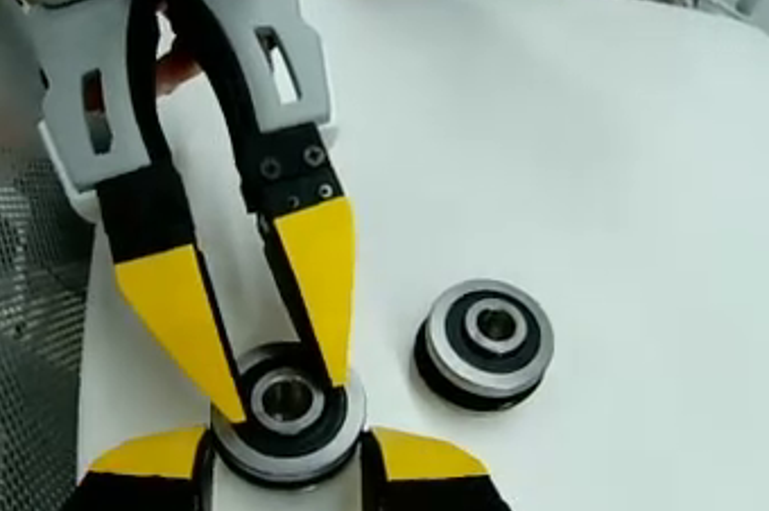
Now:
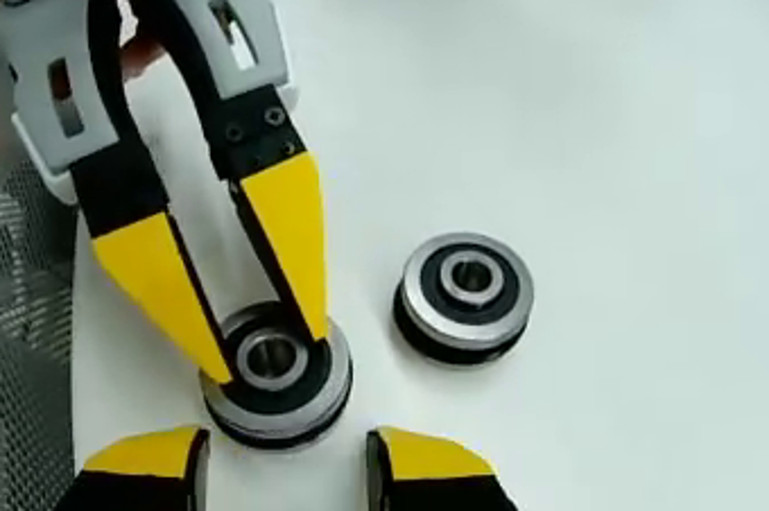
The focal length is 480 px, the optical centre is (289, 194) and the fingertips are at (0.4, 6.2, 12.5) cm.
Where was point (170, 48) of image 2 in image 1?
[208, 70]
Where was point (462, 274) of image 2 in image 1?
[486, 322]
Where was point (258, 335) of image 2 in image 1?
[276, 376]
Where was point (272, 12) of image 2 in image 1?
[319, 46]
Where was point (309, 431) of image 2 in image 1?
[320, 475]
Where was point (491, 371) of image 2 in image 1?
[507, 417]
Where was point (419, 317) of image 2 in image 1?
[441, 361]
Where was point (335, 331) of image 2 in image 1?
[354, 379]
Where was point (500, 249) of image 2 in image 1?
[525, 300]
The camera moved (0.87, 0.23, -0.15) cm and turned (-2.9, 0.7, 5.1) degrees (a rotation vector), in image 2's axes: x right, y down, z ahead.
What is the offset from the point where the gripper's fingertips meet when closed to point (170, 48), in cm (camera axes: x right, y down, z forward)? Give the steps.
Same point in image 1: (208, 70)
Lens distortion: too large to triangulate
Depth ≈ 14.5 cm
Right of the camera ≈ -3.8 cm
Down from the camera ≈ -4.7 cm
Offset = (right, down, depth) - fingertips = (-3.8, -4.7, 14.5) - (0.4, 6.2, 12.5) = (-4.2, -10.9, 2.0) cm
Would the fingertips close on that exact spot? no
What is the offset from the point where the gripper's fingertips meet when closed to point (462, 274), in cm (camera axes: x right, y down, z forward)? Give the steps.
Same point in image 1: (486, 322)
Lens distortion: too large to triangulate
Depth ≈ 14.1 cm
Right of the camera ≈ 5.4 cm
Down from the camera ≈ 2.5 cm
Offset = (right, down, depth) - fingertips = (5.4, 2.5, 14.1) - (0.4, 6.2, 12.5) = (5.0, -3.7, 1.6) cm
Would the fingertips close on that exact spot? no
